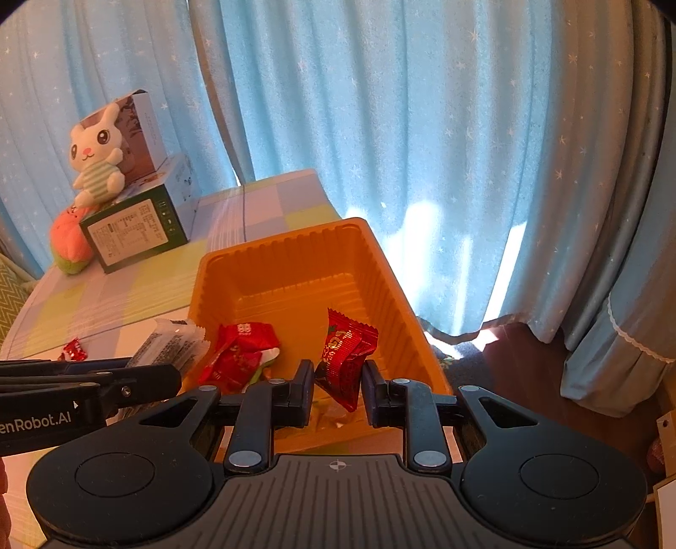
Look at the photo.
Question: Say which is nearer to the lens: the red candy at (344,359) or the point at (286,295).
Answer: the red candy at (344,359)

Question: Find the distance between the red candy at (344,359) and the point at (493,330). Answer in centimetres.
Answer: 124.5cm

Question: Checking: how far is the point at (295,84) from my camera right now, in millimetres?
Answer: 626mm

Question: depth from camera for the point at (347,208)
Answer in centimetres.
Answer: 84.8cm

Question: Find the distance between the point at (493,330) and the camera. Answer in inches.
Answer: 47.0in

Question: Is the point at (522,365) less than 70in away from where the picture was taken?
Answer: yes

